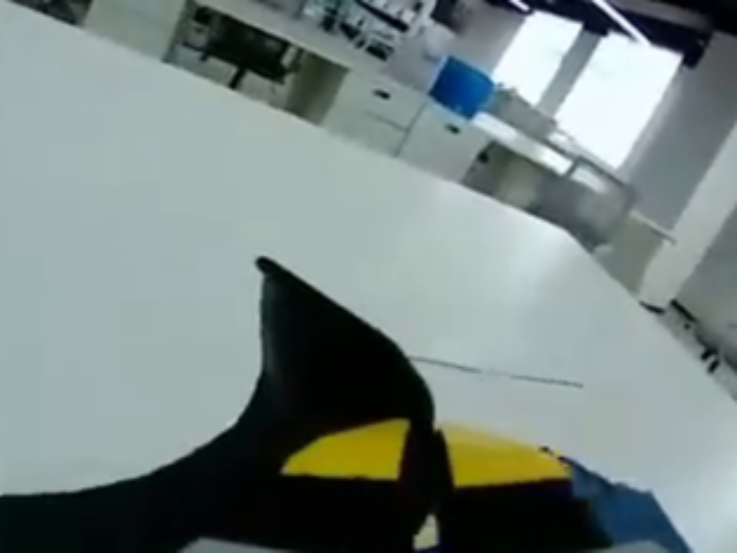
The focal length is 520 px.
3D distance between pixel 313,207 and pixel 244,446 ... 37 centimetres.
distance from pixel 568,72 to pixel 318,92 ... 394 centimetres.
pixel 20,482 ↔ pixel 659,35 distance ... 606 centimetres.
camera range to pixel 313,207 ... 60 centimetres.
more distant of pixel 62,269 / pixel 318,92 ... Pixel 318,92.
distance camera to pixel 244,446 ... 28 centimetres.
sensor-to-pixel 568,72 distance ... 518 centimetres.
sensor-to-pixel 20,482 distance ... 18 centimetres.
